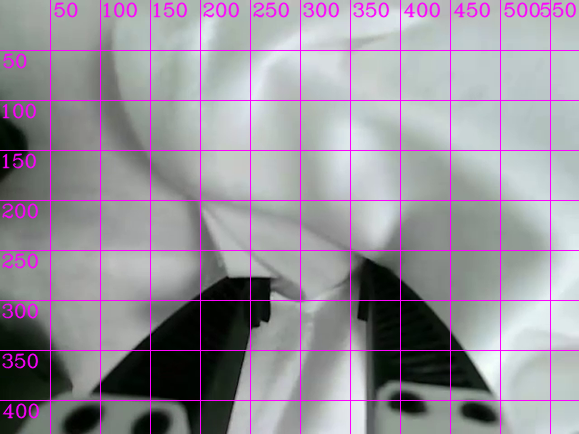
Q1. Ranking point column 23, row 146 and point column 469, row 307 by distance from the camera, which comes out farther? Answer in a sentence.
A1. Point column 469, row 307 is the more distant one.

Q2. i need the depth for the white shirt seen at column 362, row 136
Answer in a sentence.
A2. Its depth is about 4.4 in.

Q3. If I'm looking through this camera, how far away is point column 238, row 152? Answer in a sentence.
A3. Point column 238, row 152 sits about 4.3 in away.

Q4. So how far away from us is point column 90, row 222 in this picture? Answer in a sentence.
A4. That's 4.3 in.

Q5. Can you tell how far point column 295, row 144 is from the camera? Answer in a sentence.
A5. Point column 295, row 144 sits about 4.4 in away.

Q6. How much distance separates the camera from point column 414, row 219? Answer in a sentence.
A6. It's about 4.9 in away.

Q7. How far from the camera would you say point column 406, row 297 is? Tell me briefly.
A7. Depth: 4.3 in.

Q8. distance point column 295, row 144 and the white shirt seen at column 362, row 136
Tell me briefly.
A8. approx 0.7 in

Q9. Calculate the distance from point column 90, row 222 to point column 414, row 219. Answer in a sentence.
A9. They're about 3.6 in apart.

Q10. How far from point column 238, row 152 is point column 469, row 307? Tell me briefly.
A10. About 3.5 in.

